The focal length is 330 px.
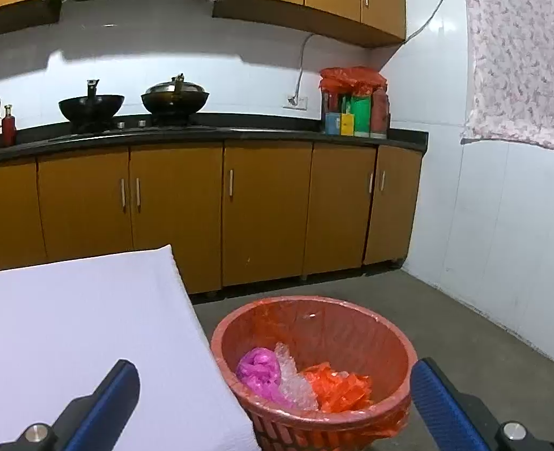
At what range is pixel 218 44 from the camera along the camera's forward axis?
1.67 metres

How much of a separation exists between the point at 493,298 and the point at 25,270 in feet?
6.03

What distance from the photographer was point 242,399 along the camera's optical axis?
1.014ft

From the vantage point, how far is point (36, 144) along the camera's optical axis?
0.98 m

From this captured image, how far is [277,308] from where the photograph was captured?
52.2 centimetres

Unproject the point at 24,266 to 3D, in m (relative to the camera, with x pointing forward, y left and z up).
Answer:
(1.044, 1.024, -0.122)

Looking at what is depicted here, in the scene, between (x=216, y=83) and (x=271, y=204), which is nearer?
(x=271, y=204)

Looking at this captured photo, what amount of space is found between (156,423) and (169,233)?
109.5cm

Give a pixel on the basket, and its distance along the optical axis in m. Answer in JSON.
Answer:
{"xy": [316, 437], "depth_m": 0.293}

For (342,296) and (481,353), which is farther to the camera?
(342,296)

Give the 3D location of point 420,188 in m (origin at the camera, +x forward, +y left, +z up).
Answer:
(1.796, -0.833, 0.234)

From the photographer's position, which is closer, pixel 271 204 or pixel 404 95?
pixel 271 204

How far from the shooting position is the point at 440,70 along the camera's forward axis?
156.7cm

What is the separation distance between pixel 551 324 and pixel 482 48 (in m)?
1.41

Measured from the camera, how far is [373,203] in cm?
169.2

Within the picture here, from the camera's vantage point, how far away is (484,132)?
54.28 inches

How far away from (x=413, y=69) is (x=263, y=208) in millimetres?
1298

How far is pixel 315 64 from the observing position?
1.94m
